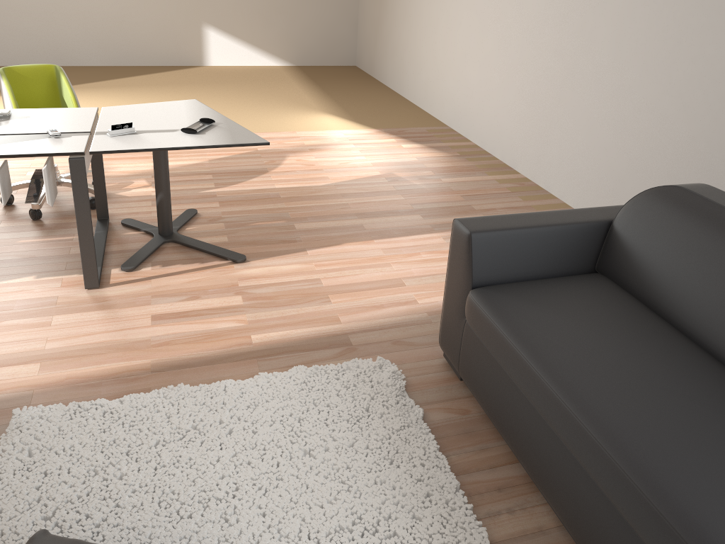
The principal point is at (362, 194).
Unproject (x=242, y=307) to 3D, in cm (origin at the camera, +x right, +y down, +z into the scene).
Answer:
(-56, 53, 293)

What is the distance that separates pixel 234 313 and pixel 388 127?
341 centimetres

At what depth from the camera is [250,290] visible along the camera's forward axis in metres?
3.08

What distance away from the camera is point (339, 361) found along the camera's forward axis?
2591 mm

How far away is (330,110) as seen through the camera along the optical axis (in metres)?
6.45

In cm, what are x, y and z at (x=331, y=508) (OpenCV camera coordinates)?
(-9, 94, 187)

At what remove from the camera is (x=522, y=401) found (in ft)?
6.57

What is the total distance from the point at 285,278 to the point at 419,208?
1.27 m

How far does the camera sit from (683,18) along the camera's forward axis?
3312 mm

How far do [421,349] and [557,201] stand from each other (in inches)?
84.5

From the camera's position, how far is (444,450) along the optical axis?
2.17 metres

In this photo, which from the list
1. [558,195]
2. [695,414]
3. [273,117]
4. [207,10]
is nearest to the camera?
[695,414]

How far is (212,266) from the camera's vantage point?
129 inches

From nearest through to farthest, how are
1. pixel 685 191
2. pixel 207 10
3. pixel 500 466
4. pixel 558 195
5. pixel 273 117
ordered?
pixel 500 466 → pixel 685 191 → pixel 558 195 → pixel 273 117 → pixel 207 10

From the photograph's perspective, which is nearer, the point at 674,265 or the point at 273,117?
the point at 674,265

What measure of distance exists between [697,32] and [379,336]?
7.44ft

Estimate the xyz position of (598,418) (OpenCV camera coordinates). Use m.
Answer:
(0.63, 0.60, 1.67)

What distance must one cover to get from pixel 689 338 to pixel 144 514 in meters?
1.78

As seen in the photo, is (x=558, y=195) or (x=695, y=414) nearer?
(x=695, y=414)

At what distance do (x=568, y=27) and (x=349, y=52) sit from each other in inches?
194

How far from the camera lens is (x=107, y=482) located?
6.30 ft

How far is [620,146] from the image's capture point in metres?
3.83

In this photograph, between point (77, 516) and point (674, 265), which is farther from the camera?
point (674, 265)
